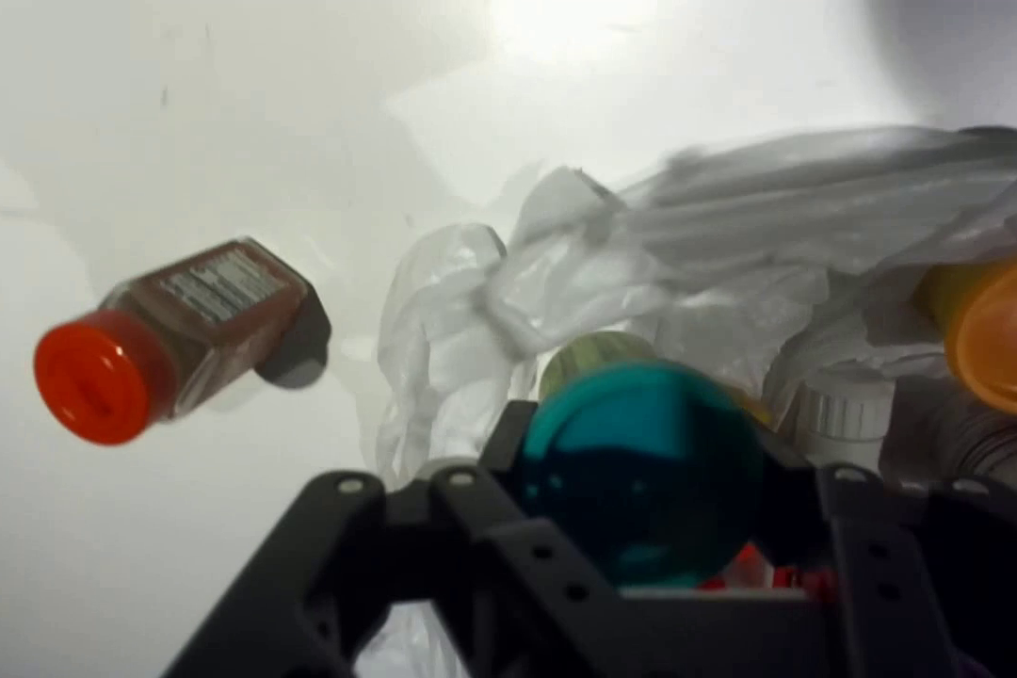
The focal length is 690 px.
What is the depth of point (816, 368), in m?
0.27
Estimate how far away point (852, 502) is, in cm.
11.7
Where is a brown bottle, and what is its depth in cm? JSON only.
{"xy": [192, 321], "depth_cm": 24.1}
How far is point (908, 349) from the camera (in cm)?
26.4
